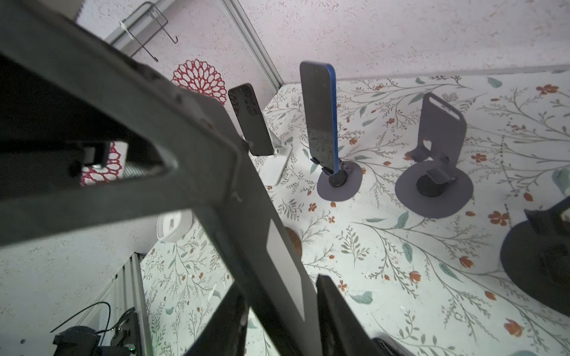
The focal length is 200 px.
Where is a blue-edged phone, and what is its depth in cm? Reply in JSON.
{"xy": [317, 73], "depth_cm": 23.9}
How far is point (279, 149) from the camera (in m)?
0.505
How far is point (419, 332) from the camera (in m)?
0.210
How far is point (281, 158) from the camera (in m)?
0.485
